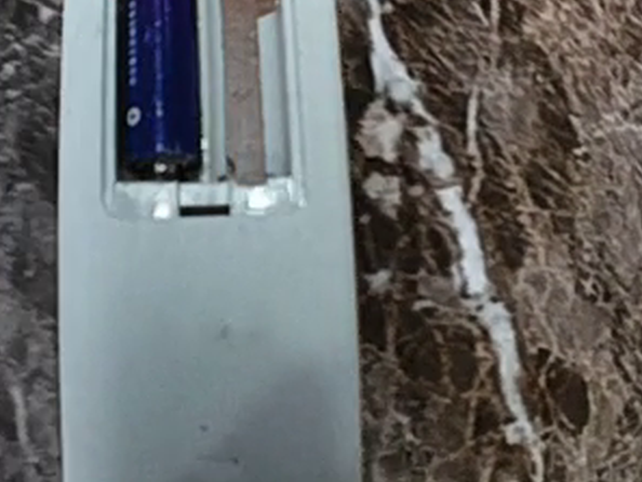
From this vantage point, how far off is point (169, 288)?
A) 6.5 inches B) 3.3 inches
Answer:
B
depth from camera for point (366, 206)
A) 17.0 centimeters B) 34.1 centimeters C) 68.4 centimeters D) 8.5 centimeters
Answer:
A
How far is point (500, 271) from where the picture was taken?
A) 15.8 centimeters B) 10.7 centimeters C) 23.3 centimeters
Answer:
A
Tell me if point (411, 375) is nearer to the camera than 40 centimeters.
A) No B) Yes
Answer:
B
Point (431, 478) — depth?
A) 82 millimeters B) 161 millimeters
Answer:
B
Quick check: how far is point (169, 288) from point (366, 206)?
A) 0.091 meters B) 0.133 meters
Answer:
A
